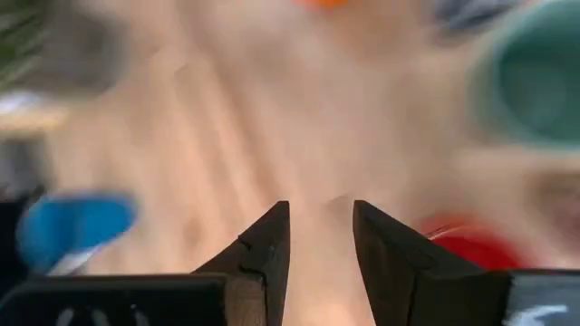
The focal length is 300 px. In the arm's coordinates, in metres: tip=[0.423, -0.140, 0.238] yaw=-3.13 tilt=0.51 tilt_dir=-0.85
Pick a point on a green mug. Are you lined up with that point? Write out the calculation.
Green mug: at (526, 78)
Going straight down, the gripper lands at: (378, 184)
Error right in the image: about 0.128 m
Error up in the image: about 0.095 m
Image right, in the arm's axes = (cos(yaw), sin(yaw)) = (cos(-3.13), sin(-3.13)) = (-1.000, -0.012)
Image up, in the arm's axes = (-sin(yaw), cos(yaw)) = (0.012, -1.000)
Move = error right * image right + error up * image up = 0.128 * (-1.000, -0.012) + 0.095 * (0.012, -1.000) = (-0.127, -0.097) m
Goal = tip + move = (0.423, -0.140) + (-0.127, -0.097) = (0.296, -0.237) m
Distance to move = sqrt((-0.127)^2 + (-0.097)^2) = 0.160 m
Lined up (within 0.02 m)? 0.160 >= 0.02, so no
